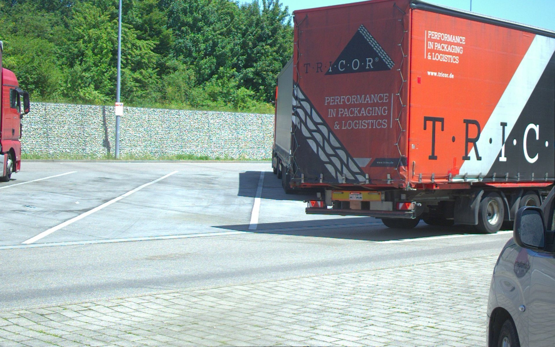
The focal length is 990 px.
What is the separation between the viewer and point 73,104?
1848 inches

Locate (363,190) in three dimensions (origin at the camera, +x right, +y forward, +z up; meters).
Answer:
(1.57, 17.78, -0.38)

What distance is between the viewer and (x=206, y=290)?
10269 mm

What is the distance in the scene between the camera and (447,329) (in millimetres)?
8009

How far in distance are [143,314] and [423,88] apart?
30.6 feet

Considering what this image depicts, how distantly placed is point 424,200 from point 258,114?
38.0 metres

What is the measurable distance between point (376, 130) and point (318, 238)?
7.13 feet

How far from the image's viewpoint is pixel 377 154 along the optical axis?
645 inches

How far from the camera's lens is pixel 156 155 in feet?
163

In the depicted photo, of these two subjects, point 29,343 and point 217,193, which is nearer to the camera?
point 29,343

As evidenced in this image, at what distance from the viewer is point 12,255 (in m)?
13.8

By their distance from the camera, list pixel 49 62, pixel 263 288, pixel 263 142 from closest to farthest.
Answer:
1. pixel 263 288
2. pixel 49 62
3. pixel 263 142

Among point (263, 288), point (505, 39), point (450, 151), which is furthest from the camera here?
point (505, 39)

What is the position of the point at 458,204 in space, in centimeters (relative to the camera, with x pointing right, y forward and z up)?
(337, 1828, -64)

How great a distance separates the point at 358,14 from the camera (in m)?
16.8

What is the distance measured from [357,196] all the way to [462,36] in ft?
10.9

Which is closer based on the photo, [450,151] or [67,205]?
[450,151]

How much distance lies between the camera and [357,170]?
16838 millimetres

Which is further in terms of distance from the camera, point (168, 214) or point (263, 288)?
point (168, 214)

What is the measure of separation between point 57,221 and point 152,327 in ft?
38.0

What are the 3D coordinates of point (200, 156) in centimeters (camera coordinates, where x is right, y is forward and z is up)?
(-388, 5122, 71)

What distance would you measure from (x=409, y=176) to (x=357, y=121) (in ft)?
4.35

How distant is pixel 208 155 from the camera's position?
5154 cm
